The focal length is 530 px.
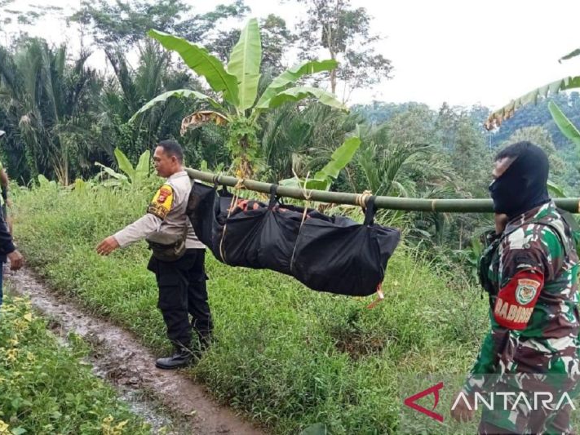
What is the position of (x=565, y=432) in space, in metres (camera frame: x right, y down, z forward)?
(1.00, 0.78, 1.90)

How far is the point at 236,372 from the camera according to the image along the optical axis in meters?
3.48

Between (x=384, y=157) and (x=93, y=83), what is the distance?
986cm

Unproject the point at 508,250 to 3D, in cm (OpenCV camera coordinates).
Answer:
(75, 11, 179)

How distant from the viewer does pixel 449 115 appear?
22416 millimetres

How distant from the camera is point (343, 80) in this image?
23.8 metres

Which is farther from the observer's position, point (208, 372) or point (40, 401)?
point (208, 372)

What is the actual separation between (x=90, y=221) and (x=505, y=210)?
22.4ft

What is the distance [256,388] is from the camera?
3325 millimetres

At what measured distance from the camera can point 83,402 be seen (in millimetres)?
3003

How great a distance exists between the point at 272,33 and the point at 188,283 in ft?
67.2

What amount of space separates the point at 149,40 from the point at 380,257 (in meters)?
16.2

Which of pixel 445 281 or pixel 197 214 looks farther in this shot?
pixel 445 281

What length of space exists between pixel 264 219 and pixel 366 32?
70.2 feet

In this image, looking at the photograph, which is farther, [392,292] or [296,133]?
[296,133]

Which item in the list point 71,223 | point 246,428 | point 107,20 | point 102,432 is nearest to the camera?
point 102,432

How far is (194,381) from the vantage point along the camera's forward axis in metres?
3.72

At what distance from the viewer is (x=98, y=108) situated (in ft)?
49.3

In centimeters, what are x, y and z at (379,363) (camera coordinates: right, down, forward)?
(62, 100, 360)

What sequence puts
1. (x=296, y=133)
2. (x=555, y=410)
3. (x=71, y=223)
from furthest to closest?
(x=296, y=133), (x=71, y=223), (x=555, y=410)

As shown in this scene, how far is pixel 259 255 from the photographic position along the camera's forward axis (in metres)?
2.81

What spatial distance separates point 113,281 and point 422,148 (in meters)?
7.30

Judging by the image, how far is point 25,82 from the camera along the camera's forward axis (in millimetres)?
14666
